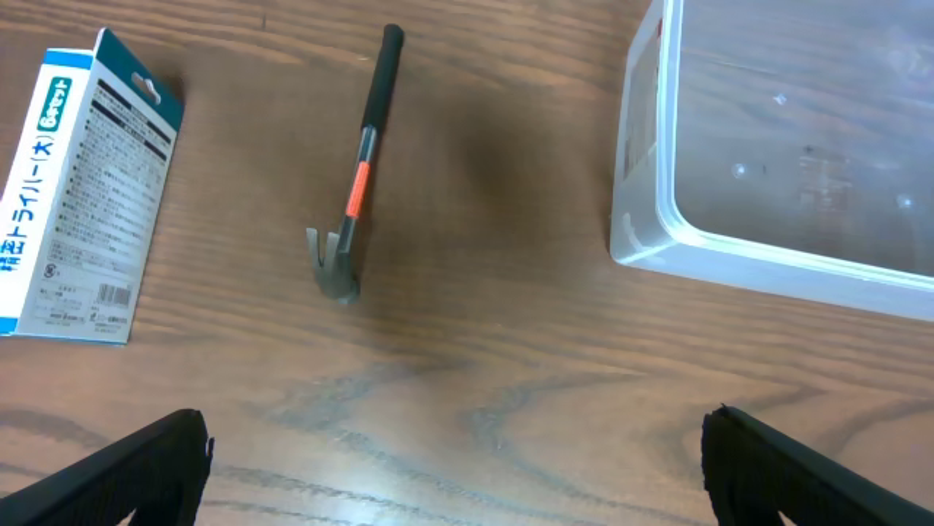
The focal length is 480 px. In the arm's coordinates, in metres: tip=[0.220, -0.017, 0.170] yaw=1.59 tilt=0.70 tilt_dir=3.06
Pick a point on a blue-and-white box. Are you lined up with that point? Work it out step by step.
Blue-and-white box: pixel (80, 190)
Spot straight below the gripper: (438, 398)
Gap right in the image ≈ -0.172 m
Gap up in the image ≈ 0.094 m
Image right, in the arm's axes = (cos(yaw), sin(yaw)) = (cos(1.59), sin(1.59)) = (-0.019, 1.000)
Image up, in the arm's axes = (-sin(yaw), cos(yaw)) = (-1.000, -0.019)
Move = gap right · image right + gap up · image up = -0.172 · (-0.019, 1.000) + 0.094 · (-1.000, -0.019) = (-0.091, -0.174) m
Target = tip + move = (0.220, -0.017) + (-0.091, -0.174) = (0.129, -0.191) m
Distance to move = √((-0.091)² + (-0.174)²) = 0.196 m
Lined up (within 0.02 m)? 0.196 ≥ 0.02, so no
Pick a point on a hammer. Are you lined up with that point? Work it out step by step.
Hammer: pixel (361, 171)
Spot straight below the gripper: (438, 398)
Gap right in the image ≈ -0.048 m
Gap up in the image ≈ 0.126 m
Image right, in the arm's axes = (cos(yaw), sin(yaw)) = (cos(1.59), sin(1.59)) = (-0.019, 1.000)
Image up, in the arm's axes = (-sin(yaw), cos(yaw)) = (-1.000, -0.019)
Move = gap right · image right + gap up · image up = -0.048 · (-0.019, 1.000) + 0.126 · (-1.000, -0.019) = (-0.125, -0.050) m
Target = tip + move = (0.220, -0.017) + (-0.125, -0.050) = (0.095, -0.067) m
Distance to move = √((-0.125)² + (-0.050)²) = 0.135 m
Lined up (within 0.02 m)? 0.135 ≥ 0.02, so no
